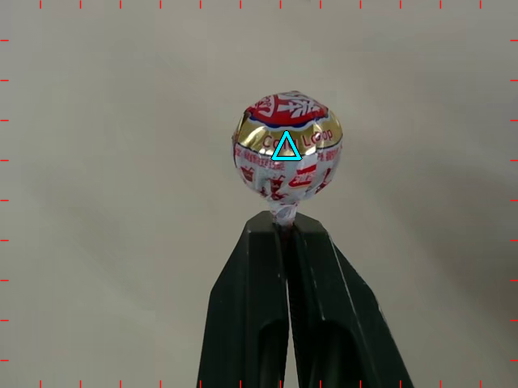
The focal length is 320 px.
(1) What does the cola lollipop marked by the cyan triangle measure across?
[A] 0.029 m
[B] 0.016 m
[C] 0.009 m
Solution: [A]
